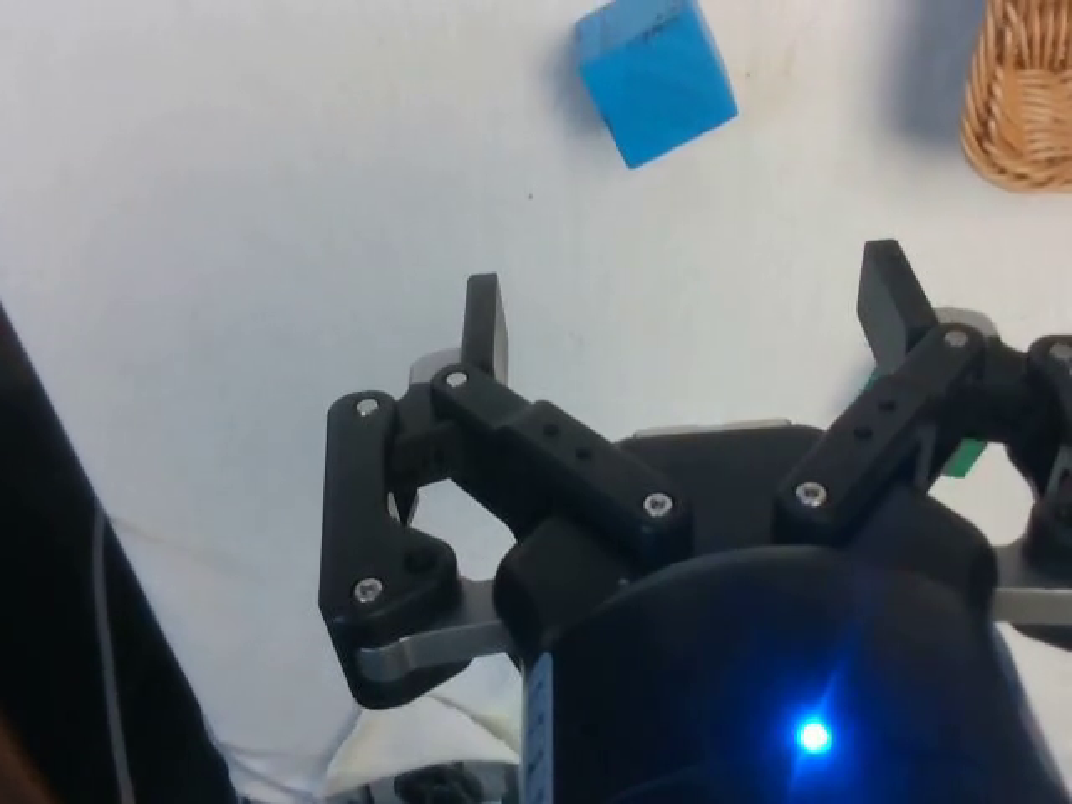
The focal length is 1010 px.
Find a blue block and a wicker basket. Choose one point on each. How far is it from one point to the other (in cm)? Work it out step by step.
Blue block: at (654, 71), depth ≈ 39.8 cm
Wicker basket: at (1017, 109), depth ≈ 41.4 cm
Gap in the image plane ≈ 14.8 cm
Depth gap = 41.4 - 39.8 = 1.6 cm
Distance = √(gap in the image plane² + depth gap²) = √(14.8² + 1.6²) = 14.9 cm
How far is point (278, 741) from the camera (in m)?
0.799
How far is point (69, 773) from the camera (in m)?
1.110
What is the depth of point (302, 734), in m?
0.793
